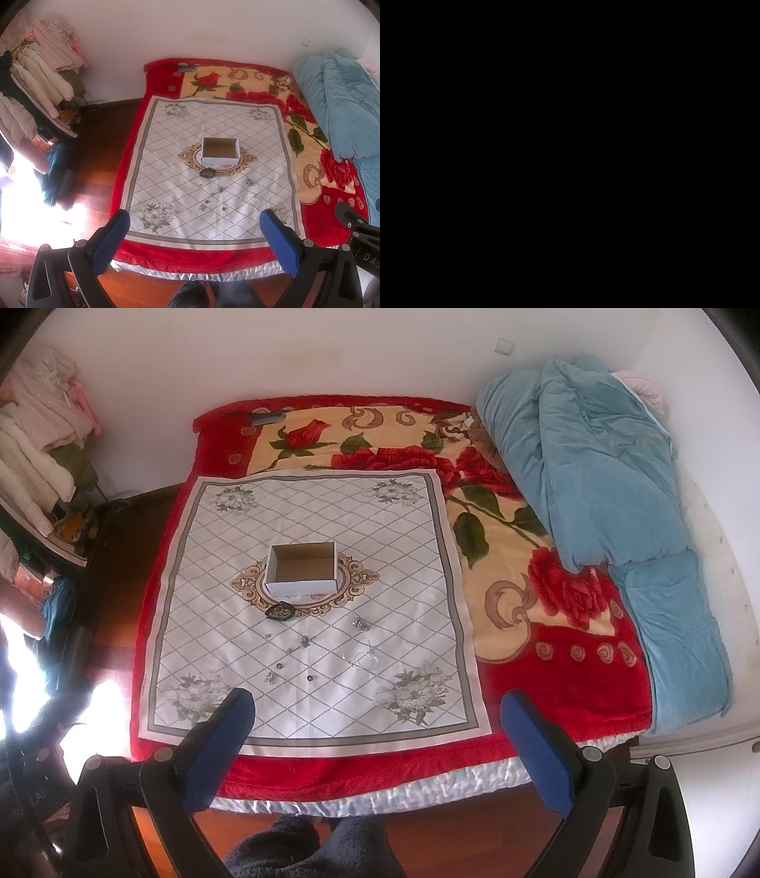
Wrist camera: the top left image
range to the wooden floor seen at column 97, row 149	56.4 in.
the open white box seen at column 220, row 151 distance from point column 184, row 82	26.1 in.
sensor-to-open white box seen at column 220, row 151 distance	31.3 in.
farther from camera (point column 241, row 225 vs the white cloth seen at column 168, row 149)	The white cloth seen at column 168, row 149.
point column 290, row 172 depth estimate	27.7 in.
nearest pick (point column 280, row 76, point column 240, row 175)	Point column 240, row 175.
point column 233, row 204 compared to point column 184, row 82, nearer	Point column 233, row 204.
